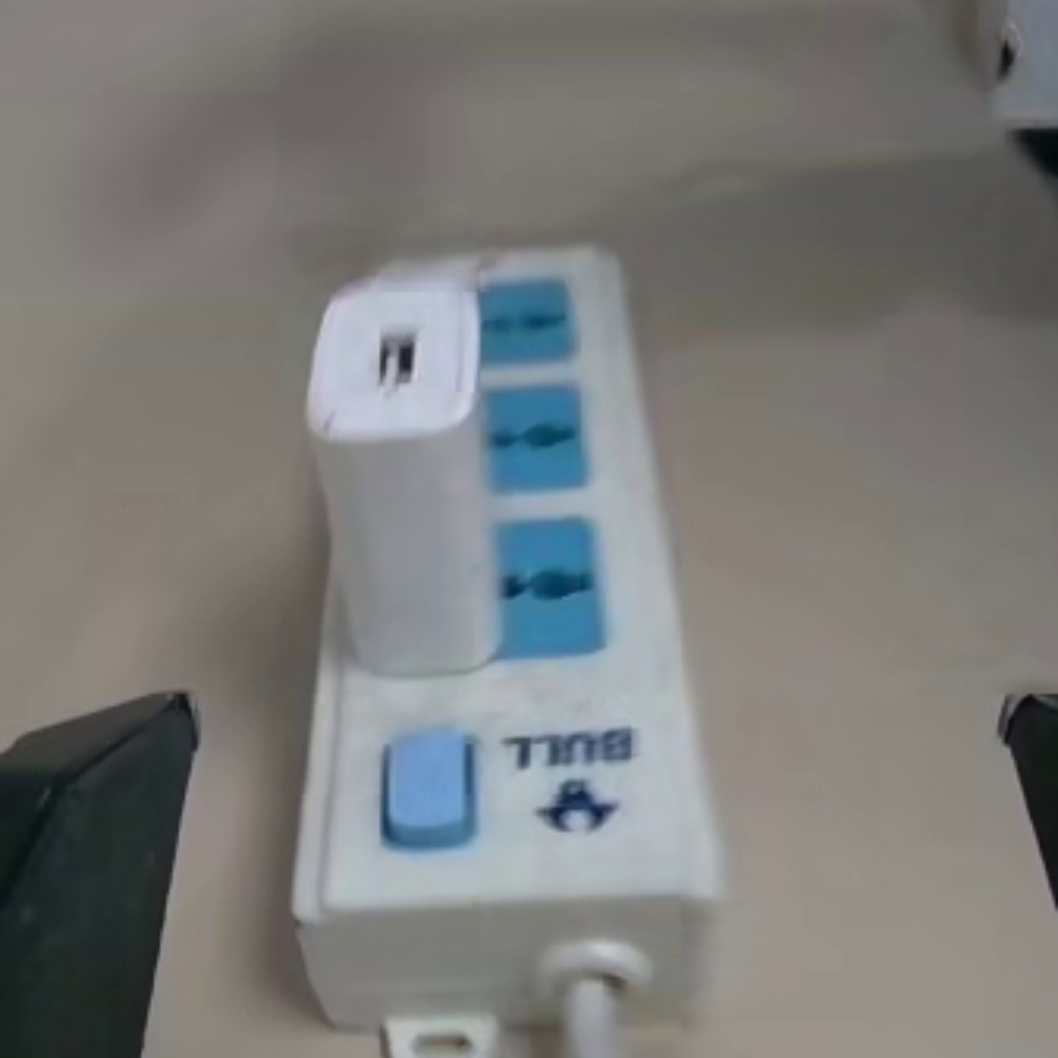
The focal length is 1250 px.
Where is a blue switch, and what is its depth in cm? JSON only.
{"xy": [428, 767], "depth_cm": 16.1}
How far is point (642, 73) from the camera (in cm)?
38.2
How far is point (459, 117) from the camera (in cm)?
36.6
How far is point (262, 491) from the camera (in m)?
0.254
